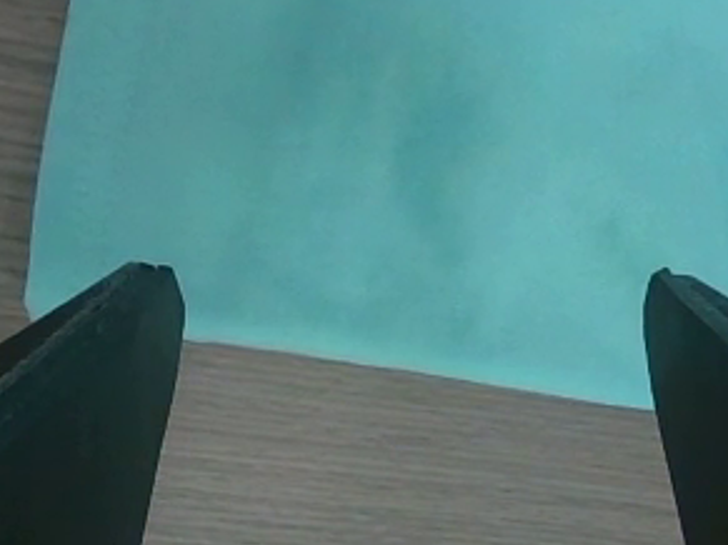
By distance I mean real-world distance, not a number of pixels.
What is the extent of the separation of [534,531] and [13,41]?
0.597 feet

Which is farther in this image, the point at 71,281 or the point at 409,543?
the point at 409,543

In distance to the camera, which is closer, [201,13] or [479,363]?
[201,13]

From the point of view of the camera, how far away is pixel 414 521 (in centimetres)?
26.7

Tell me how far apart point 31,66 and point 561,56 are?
12.3cm

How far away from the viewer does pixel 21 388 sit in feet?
0.32

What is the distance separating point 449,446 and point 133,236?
0.319 ft

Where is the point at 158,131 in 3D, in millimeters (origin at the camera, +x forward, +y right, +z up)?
(226, -47, 32)

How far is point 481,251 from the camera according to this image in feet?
0.81

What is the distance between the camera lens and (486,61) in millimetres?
232

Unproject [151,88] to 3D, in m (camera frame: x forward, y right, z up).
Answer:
(0.222, -0.048, 0.042)

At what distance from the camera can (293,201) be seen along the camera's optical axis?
235 mm

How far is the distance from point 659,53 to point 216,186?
11.4 cm

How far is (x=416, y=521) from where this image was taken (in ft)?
0.88

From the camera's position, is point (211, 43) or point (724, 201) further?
point (724, 201)

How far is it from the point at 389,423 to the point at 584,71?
0.335ft

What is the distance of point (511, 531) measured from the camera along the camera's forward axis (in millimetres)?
272

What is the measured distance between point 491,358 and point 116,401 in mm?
146

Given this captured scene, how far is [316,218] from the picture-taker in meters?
0.24

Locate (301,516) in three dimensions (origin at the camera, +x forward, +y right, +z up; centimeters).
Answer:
(26.1, -1.6, -6.2)

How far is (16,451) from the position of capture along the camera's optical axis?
9.5cm
